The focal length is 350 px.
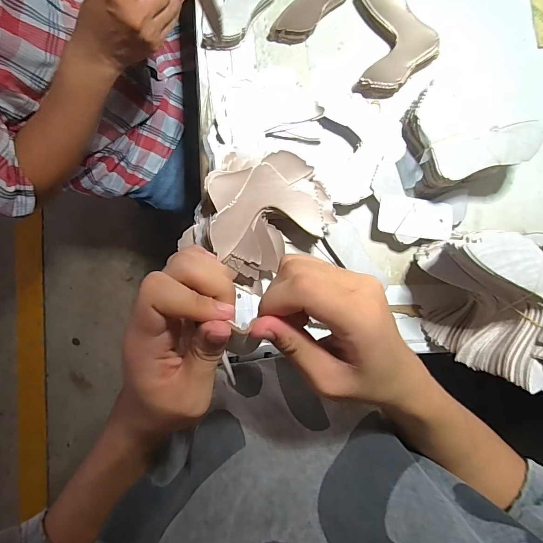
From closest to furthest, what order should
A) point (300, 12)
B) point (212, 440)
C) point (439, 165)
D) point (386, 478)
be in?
point (386, 478)
point (212, 440)
point (439, 165)
point (300, 12)

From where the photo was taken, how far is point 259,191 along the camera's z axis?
0.44 metres

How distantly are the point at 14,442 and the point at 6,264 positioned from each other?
717 millimetres

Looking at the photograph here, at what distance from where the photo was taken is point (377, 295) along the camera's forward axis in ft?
0.72

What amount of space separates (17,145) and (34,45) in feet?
0.43

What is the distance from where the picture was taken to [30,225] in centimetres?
136.5

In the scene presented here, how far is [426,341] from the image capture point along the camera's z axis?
517mm

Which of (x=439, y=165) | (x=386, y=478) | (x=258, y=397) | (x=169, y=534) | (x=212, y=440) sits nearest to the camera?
(x=169, y=534)

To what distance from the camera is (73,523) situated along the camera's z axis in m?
0.28

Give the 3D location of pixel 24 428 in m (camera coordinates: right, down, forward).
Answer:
(-0.979, 0.610, 1.410)

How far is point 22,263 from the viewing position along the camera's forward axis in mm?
1397

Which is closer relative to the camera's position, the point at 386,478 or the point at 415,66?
the point at 386,478

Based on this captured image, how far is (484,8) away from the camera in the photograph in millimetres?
520

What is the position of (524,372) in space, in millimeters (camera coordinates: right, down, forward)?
(233, 90, 348)

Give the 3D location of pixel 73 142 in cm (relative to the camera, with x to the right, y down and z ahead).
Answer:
(-27.2, -17.9, 45.6)

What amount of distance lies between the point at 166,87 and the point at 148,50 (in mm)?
295

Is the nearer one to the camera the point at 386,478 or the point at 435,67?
the point at 386,478

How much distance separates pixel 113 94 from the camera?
1.816 ft

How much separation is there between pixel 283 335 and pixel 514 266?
0.879 ft

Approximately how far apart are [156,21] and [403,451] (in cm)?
49.3

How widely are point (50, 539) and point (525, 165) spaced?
0.69m

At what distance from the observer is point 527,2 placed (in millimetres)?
516
